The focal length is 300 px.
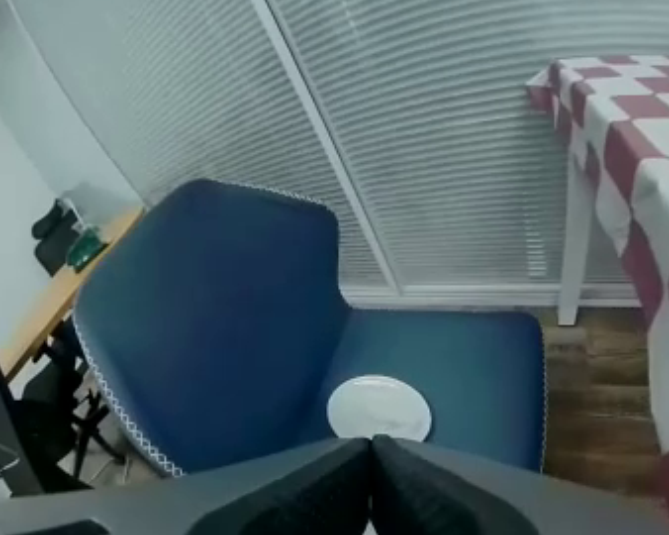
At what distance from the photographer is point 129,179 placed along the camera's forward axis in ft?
4.230

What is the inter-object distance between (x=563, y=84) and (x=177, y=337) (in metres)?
0.705

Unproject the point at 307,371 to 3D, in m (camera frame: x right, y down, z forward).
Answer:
(-0.049, 0.182, 0.510)

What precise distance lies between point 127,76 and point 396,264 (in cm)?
117.4

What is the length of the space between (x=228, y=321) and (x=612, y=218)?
0.486 m

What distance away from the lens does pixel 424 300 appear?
3.673 feet

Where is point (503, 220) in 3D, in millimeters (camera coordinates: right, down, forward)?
(480, -140, 777)

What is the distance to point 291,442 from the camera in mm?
458

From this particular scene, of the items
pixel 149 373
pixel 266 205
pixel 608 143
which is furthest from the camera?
pixel 266 205

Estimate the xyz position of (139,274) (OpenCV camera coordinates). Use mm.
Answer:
(-248, 6, 355)

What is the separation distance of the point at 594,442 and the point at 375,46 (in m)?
1.172

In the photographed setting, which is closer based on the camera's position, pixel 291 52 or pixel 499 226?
pixel 291 52

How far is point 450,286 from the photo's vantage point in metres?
1.044

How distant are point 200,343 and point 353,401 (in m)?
0.267

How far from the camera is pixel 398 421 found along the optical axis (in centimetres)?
42.9

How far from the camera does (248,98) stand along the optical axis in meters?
0.800

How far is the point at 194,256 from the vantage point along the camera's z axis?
40.7 cm

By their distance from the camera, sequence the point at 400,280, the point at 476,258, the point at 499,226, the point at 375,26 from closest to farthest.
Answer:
the point at 375,26 → the point at 499,226 → the point at 476,258 → the point at 400,280

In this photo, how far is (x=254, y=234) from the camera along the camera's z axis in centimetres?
46.8

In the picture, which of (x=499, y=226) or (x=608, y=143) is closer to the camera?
(x=608, y=143)

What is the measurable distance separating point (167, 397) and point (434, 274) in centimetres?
92.4

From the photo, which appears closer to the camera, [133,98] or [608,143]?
[608,143]

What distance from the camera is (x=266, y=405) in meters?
0.423
